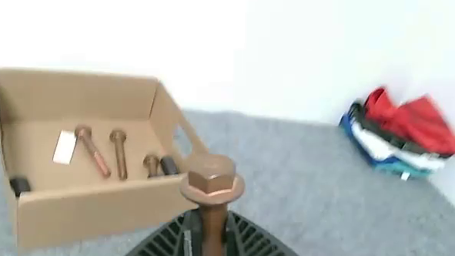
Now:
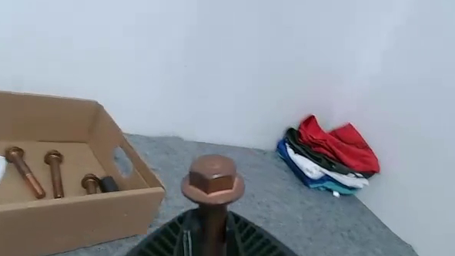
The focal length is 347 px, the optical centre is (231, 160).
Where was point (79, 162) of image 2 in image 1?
[142, 140]
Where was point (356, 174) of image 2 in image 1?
[430, 155]
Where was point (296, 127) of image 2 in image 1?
[363, 102]
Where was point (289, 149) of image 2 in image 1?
[354, 126]
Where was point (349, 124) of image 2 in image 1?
[425, 96]
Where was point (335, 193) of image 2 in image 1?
[404, 175]
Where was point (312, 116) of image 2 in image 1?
[382, 89]
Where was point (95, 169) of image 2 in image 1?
[156, 148]
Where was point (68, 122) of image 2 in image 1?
[131, 101]
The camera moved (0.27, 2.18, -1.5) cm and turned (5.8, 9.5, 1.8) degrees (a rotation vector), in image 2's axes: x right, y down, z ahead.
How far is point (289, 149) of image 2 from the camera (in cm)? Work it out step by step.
Match in image 1: (354, 126)
Lens distortion: small
With the camera's turn undone = (354, 126) rotated by (-5.8, -9.5, -1.8) degrees = (291, 159)
Parallax in y = 159 − 149 = 10 px
Pixels from centre = 159 − 160 = -1 px
Depth = (focal length × move down − pixels from centre × move ahead) / parallax = (347 × 2.18 − (-1) × (-1.5)) / 10 = (756.46 − 1.5) / 10 = 754.96 / 10 = 75.5 cm
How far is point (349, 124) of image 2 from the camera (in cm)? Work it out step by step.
Match in image 1: (425, 96)
Lens distortion: small
With the camera's turn undone = (425, 96) rotated by (-5.8, -9.5, -1.8) degrees = (352, 130)
Parallax in y = 130 − 124 = 6 px, too small to triangulate
Depth by eye ≈ 81.3 cm
